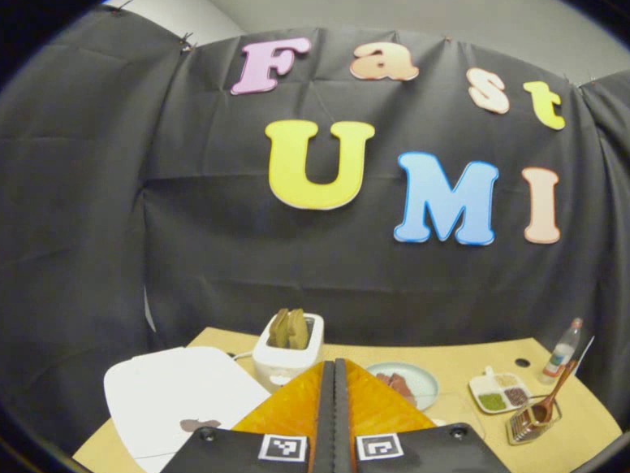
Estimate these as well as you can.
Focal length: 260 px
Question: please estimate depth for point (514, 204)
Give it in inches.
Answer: 27.3 in

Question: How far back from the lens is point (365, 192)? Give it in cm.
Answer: 77.8 cm

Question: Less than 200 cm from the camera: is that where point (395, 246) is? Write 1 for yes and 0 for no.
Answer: 1

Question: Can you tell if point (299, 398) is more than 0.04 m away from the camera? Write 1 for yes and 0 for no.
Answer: 1

